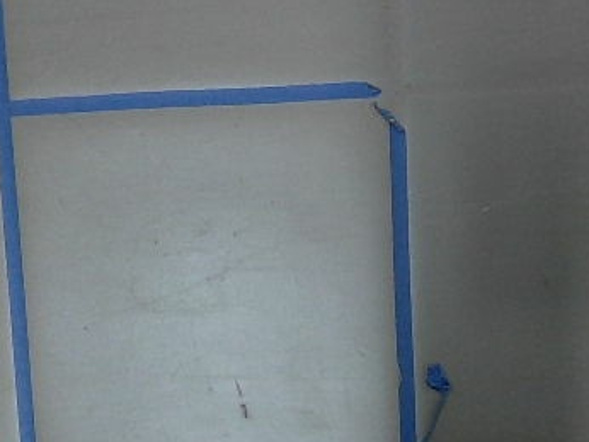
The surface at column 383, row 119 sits 47.8 centimeters from the camera.
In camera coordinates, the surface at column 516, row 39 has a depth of 46.8 centimeters.
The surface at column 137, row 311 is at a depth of 49.7 centimeters.
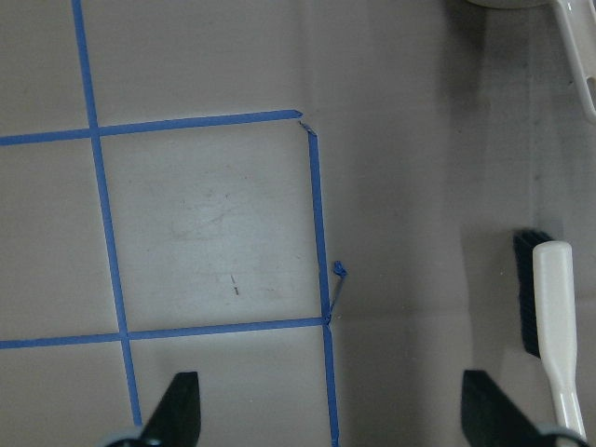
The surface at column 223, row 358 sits 51.4 centimeters from the camera.
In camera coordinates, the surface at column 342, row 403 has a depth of 52.0 centimeters.
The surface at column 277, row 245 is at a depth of 49.3 centimeters.
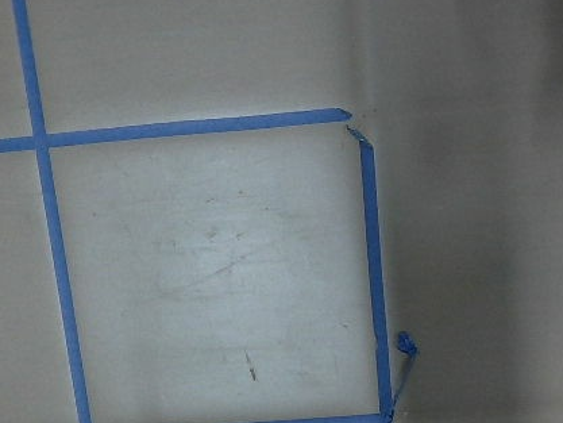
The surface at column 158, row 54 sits 46.2 centimeters from the camera.
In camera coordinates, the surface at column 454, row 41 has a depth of 43.6 centimeters.
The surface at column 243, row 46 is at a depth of 45.4 centimeters.
